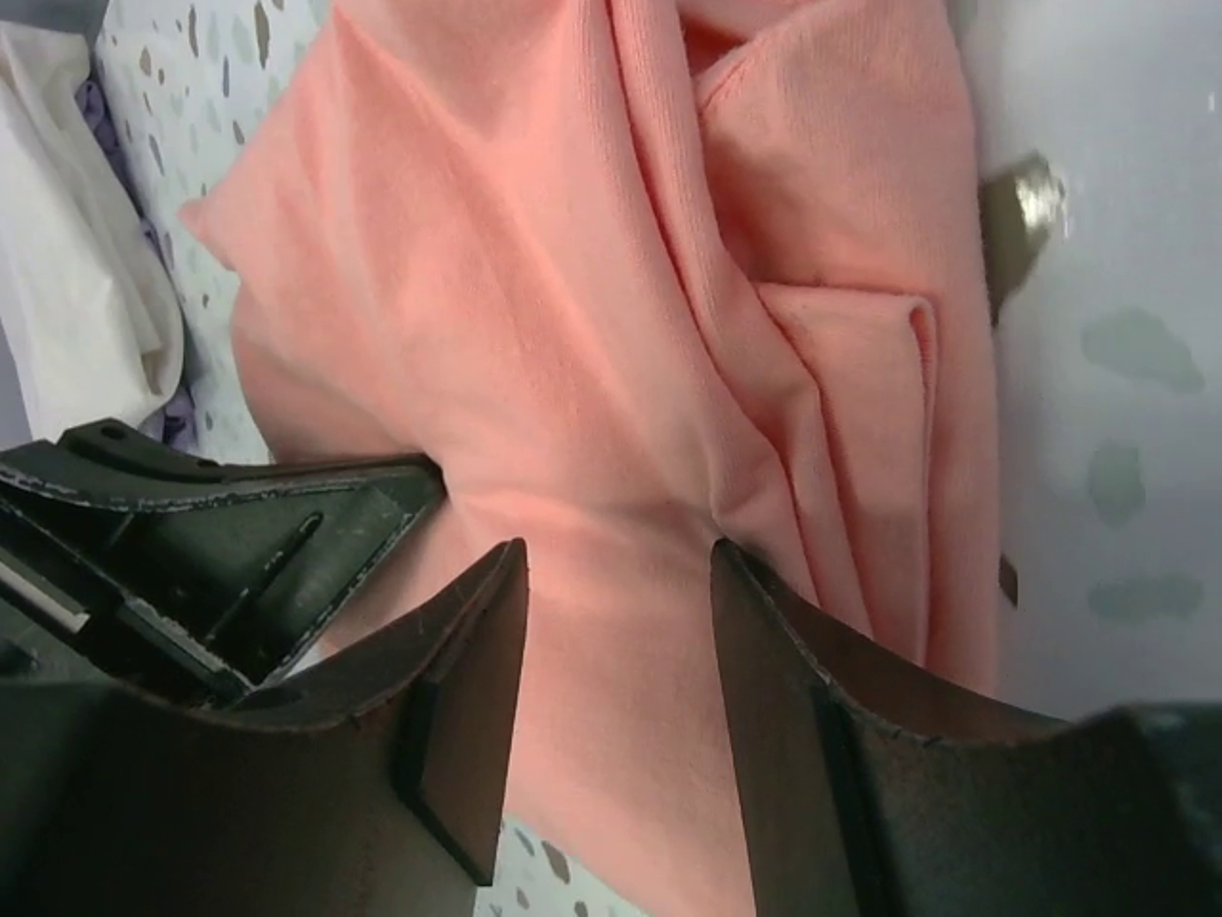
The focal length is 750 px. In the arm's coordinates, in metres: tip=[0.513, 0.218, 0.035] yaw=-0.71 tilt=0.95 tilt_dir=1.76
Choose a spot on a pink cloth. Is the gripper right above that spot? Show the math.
Pink cloth: pixel (634, 258)
Where the gripper would land: (667, 540)
Gap right in the picture ≈ 0.007 m, after correcting for the viewing angle (in raw pixels, the point is left of the landing spot)
Gap up in the picture ≈ 0.058 m
Picture right, in the arm's axes = (cos(yaw), sin(yaw)) = (cos(-0.71), sin(-0.71)) = (0.758, -0.652)
Picture up, in the arm's axes = (-sin(yaw), cos(yaw)) = (0.652, 0.758)
Move = gap right × picture right + gap up × picture up = 0.007 × (0.758, -0.652) + 0.058 × (0.652, 0.758) = (0.043, 0.039) m
Target = tip + move = (0.513, 0.218) + (0.043, 0.039) = (0.556, 0.257) m
Length of the move = √(0.043² + 0.039²) = 0.058 m
Lined up (within 0.02 m)? 0.058 ≥ 0.02, so no
